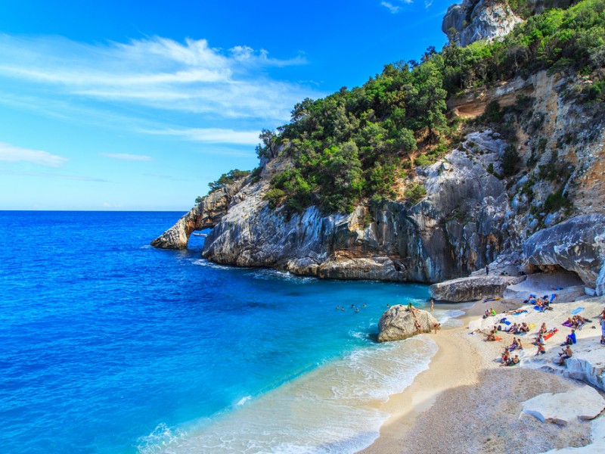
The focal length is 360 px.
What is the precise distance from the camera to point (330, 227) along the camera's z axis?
130 feet

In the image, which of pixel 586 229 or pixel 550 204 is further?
pixel 550 204

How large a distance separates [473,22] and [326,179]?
143ft

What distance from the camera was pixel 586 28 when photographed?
111ft

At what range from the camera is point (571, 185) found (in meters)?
26.0

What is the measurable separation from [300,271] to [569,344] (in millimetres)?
28243

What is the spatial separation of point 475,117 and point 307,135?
2369 cm

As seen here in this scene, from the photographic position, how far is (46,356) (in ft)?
69.5

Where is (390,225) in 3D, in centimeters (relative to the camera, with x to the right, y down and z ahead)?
(936, -20, 3719)

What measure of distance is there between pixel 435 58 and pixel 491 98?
12.7 m

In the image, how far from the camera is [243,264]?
48.3m

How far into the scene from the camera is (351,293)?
111ft

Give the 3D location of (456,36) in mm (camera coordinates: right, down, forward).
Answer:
(29676, -36599, 67184)

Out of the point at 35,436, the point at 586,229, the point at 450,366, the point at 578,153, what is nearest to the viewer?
the point at 35,436

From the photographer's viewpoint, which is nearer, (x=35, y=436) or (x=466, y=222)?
(x=35, y=436)

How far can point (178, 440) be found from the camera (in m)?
13.6

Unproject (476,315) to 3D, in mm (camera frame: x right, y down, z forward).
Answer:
(12550, 6355, 25148)

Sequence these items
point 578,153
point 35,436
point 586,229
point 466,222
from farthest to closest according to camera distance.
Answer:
point 466,222 → point 578,153 → point 586,229 → point 35,436

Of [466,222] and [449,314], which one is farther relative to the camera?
[466,222]

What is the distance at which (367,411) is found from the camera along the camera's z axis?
47.9 ft

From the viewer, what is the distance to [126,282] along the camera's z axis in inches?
1603

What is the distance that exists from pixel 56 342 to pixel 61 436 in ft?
36.4

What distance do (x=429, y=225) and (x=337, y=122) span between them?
22649mm
